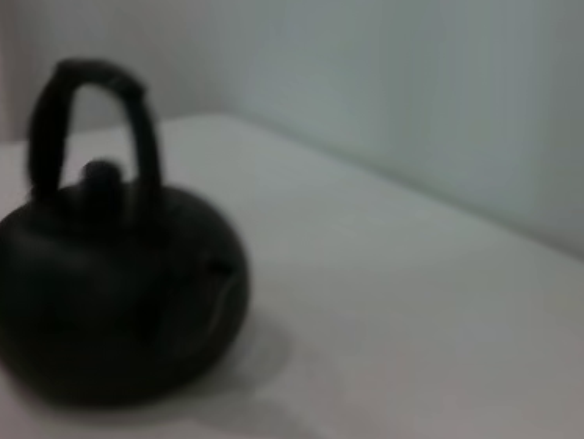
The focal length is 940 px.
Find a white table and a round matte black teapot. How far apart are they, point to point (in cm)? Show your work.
White table: pixel (512, 369), depth ≈ 46.4 cm
Round matte black teapot: pixel (107, 306), depth ≈ 40.7 cm
Difference across the image ≈ 18.7 cm
Depth difference = 46.4 - 40.7 = 5.7 cm
Total distance = √(difference across the image² + depth difference²) = √(18.7² + 5.7²) = 19.5 cm
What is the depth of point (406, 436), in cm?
41.3
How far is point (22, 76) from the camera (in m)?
1.250
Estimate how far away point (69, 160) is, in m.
0.820
